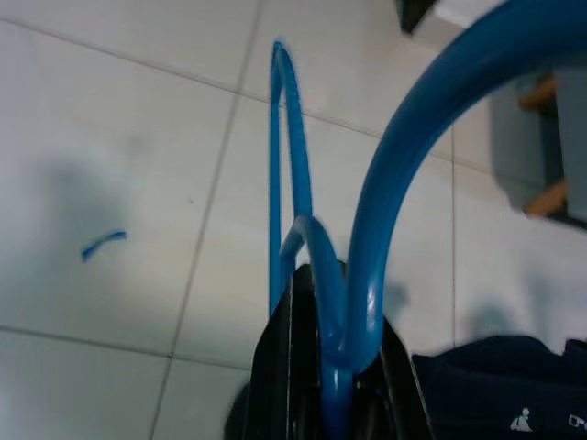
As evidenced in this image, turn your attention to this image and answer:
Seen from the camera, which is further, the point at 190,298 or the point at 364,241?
the point at 190,298

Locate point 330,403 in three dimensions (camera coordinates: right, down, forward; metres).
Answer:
(0.006, 0.032, 0.065)

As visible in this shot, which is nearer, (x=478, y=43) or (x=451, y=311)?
(x=478, y=43)

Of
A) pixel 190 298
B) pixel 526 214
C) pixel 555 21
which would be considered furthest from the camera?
pixel 526 214

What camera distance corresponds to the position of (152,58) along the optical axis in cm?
78.8

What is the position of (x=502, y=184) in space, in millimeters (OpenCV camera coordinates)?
(548, -92, 988)

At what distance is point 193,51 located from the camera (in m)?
0.806

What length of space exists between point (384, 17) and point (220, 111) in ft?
1.721

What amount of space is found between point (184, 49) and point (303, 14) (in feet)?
0.973

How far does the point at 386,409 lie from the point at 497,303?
3.074 feet

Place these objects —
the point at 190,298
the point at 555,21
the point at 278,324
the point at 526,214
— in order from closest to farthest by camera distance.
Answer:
1. the point at 555,21
2. the point at 278,324
3. the point at 190,298
4. the point at 526,214

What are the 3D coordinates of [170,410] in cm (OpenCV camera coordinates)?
(-21.3, 32.1, 61.9)

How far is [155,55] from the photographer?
0.790 meters

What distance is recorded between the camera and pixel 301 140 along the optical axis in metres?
0.127

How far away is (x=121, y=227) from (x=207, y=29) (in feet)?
1.570

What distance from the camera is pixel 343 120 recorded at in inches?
33.01

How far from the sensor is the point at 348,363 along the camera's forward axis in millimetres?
66

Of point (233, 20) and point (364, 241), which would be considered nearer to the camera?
point (364, 241)

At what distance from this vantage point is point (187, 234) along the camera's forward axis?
28.08 inches

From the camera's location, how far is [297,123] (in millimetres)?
135

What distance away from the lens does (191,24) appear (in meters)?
0.821

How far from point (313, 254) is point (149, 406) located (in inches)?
26.02

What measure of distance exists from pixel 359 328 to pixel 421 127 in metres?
0.035
